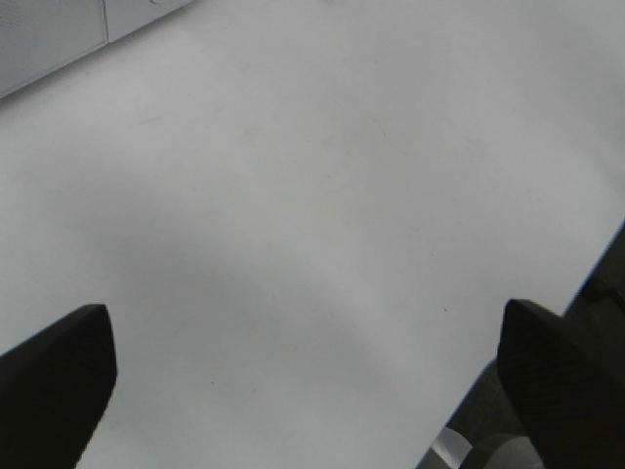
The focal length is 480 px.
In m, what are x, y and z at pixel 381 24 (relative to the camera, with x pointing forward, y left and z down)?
(0.425, -0.062, -0.165)

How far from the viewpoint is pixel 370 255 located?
33.8cm

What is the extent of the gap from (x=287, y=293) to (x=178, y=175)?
103 mm

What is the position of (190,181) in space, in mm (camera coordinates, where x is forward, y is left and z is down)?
(311, 77, -21)

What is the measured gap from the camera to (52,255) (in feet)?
0.892

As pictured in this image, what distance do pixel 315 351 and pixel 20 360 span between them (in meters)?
0.227

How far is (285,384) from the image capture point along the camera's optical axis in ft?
0.947

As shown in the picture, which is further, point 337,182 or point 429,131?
point 429,131

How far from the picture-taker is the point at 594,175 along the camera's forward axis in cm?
43.3

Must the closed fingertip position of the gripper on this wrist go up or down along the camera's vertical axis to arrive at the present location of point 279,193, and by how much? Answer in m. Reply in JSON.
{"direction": "up", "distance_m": 0.045}

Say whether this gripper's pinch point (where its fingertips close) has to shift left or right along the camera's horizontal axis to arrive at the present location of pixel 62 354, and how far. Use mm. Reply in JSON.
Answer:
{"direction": "left", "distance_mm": 49}

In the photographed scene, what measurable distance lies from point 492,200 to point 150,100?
270 mm

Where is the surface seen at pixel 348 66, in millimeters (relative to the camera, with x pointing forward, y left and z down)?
(395, -31, -120)

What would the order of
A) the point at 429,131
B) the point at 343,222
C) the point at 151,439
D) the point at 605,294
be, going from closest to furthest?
the point at 151,439
the point at 343,222
the point at 429,131
the point at 605,294

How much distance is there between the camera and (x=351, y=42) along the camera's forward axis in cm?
40.6

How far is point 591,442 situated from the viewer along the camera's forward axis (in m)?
0.088

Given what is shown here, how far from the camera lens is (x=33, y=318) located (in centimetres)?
25.9

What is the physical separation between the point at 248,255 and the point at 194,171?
0.215ft

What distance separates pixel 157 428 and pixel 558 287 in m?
0.303

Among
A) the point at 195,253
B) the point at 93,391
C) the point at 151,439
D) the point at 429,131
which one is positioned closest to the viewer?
the point at 93,391

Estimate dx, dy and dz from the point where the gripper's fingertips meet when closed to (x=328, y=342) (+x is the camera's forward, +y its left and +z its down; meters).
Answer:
(0.185, -0.011, 0.050)

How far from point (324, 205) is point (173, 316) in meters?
0.126

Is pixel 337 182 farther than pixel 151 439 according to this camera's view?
Yes

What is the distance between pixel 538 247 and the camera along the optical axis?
386 millimetres

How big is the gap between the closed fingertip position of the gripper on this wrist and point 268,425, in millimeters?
179

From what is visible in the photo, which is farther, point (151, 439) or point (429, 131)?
point (429, 131)

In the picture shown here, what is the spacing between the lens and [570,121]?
45.0 cm
